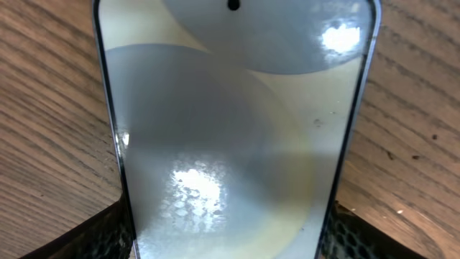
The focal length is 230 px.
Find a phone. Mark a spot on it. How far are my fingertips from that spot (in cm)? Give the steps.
Where the fingertips would meet: pixel (228, 212), depth ≈ 9.5 cm
Phone: pixel (233, 74), depth ≈ 7.0 cm
Forward = object depth − fingertip depth = 7.0 − 9.5 = -2.5 cm
Right of the fingertips ≈ 0.2 cm
Down from the fingertips ≈ -5.0 cm
Total distance = √(forward² + right² + down²) = √((-2.5)² + 0.2² + (-5.0)²) = 5.6 cm
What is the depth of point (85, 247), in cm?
6.4
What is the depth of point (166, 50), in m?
0.068
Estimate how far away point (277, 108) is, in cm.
7.3
